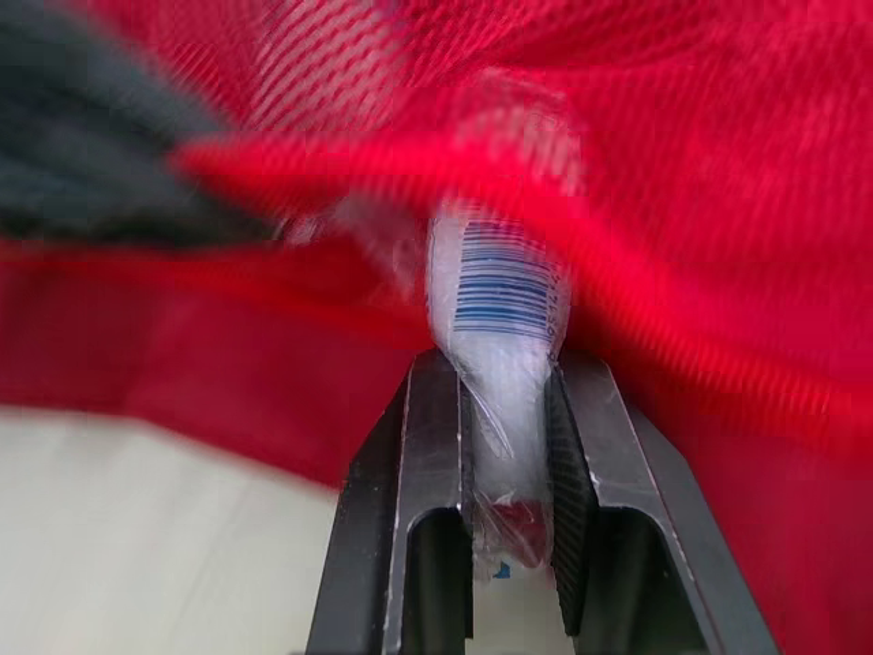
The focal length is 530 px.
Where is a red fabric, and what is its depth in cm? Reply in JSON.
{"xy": [714, 235], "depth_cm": 7.5}
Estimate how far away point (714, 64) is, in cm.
7.6
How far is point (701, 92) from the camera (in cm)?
7.6
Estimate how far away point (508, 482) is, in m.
0.07
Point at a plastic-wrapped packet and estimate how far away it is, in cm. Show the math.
Pixel: (498, 296)
Edge pixels: (493, 213), (518, 562)
Size in the image = √((518 - 493)² + (562 - 213)²) = 350 px
Physical size ≈ 4.8 cm
Distance = focal length × physical size / size in the image = 530 × 4.8 / 350 = 7.3 cm
